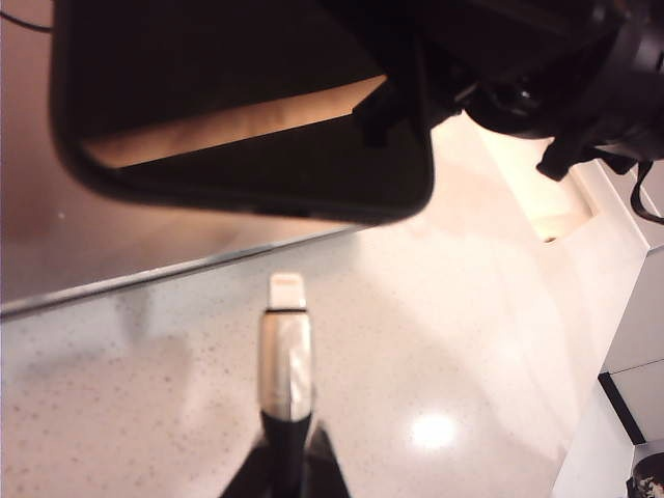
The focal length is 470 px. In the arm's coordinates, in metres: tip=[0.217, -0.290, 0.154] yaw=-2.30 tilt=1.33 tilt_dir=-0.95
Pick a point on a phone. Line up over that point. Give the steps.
Phone: at (250, 115)
Spot straight below the gripper: below the image
Offset right in the image ≈ -0.036 m
Offset up in the image ≈ 0.048 m
Image right, in the arm's axes = (cos(yaw), sin(yaw)) = (cos(-2.30), sin(-2.30)) = (-0.666, -0.746)
Image up, in the arm's axes = (-sin(yaw), cos(yaw)) = (0.746, -0.666)
Move = offset right · image right + offset up · image up = -0.036 · (-0.666, -0.746) + 0.048 · (0.746, -0.666) = (0.060, -0.005) m
Goal = tip + move = (0.217, -0.290) + (0.060, -0.005) = (0.277, -0.295) m
Distance to move = √(0.060² + (-0.005)²) = 0.060 m
Lined up already (within 0.02 m)? 0.060 ≥ 0.02, so no
